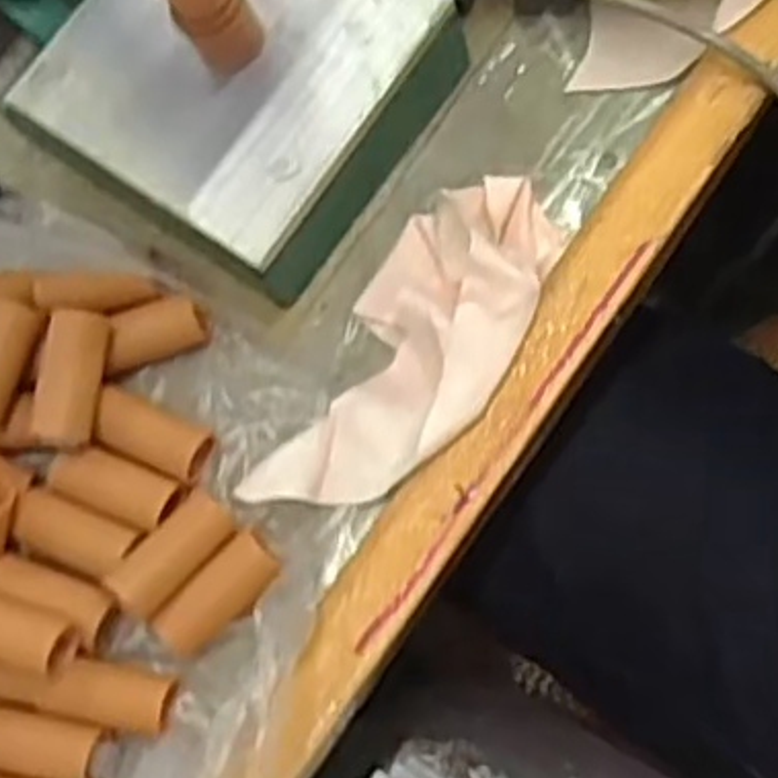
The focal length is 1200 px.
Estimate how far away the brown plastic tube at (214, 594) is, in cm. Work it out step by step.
Endpoints: (267, 547), (164, 651)
Physical span: about 5.1 cm
Span in the image = sqrt((267 - 164)^2 + (651 - 547)^2) = 146 px
Depth = focal length * physical span / span in the image = 1200 * 5.1 / 146 = 41.9 cm
